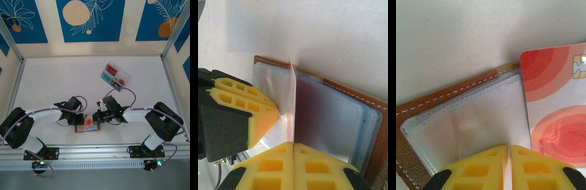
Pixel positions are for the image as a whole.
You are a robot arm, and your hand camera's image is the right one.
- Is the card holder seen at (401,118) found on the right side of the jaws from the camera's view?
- No.
